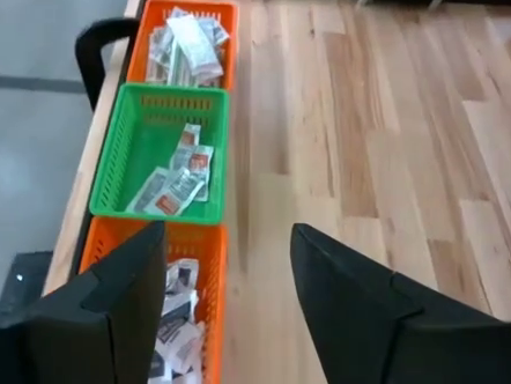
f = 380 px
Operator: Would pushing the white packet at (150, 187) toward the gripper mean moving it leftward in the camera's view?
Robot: no
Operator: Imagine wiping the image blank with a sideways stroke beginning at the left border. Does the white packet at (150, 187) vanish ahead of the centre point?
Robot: yes
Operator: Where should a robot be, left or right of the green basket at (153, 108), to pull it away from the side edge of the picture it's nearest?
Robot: right
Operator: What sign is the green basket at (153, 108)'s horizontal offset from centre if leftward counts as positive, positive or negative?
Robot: positive
